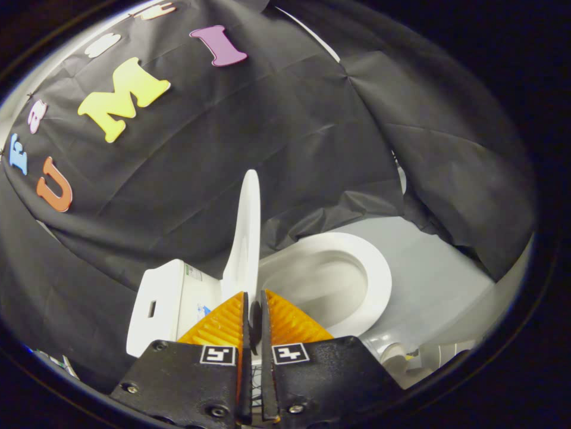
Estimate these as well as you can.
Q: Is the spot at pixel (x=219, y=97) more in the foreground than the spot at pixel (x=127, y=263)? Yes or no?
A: Yes
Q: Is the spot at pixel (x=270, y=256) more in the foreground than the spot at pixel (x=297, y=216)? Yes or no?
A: Yes
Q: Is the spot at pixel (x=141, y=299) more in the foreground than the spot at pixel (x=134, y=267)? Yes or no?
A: Yes
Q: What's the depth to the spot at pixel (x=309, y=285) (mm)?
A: 571 mm
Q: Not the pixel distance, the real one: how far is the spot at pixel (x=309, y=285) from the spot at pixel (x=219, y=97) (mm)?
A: 884 mm
